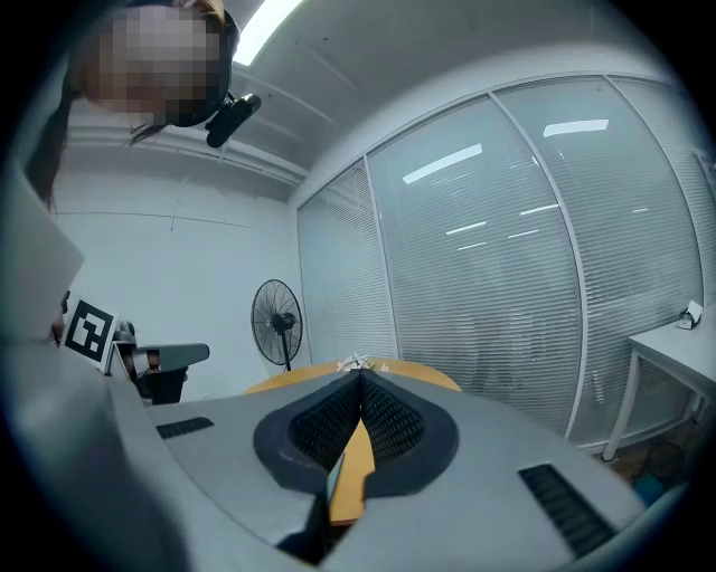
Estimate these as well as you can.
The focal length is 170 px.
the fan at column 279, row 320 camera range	1.4 m
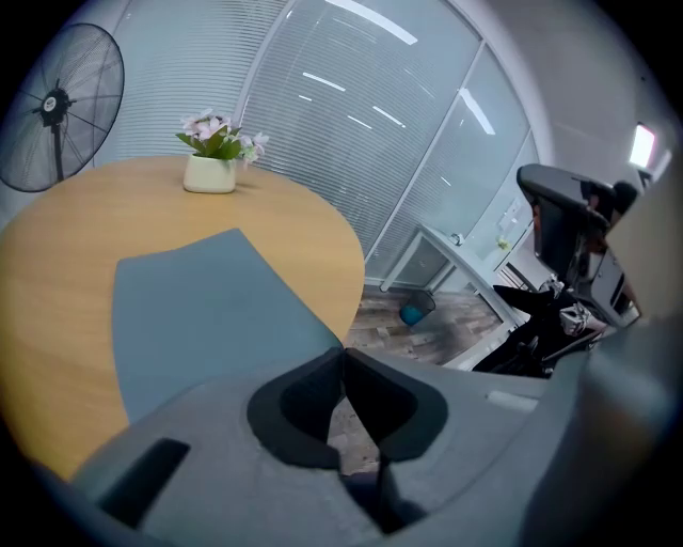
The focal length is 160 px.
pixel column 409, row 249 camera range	1.4 m
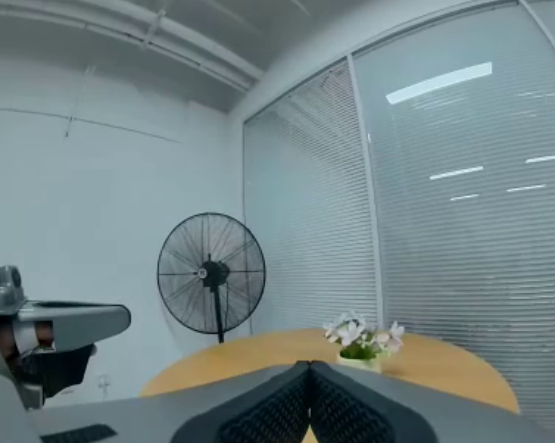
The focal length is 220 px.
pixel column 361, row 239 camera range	1.1 m
